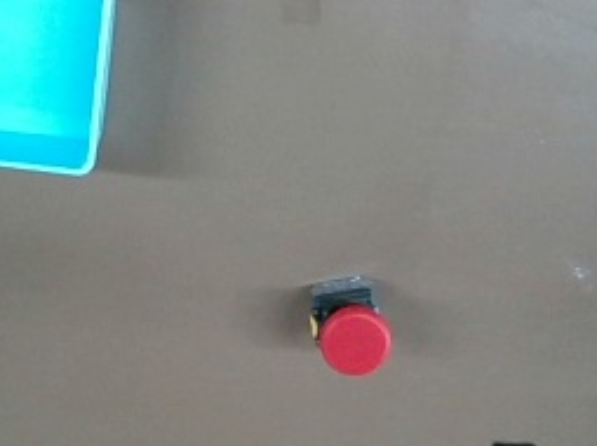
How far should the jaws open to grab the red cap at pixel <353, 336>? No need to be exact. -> Around 4 centimetres, I'd say.
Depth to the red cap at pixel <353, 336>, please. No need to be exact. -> Roughly 50 centimetres from the viewpoint.
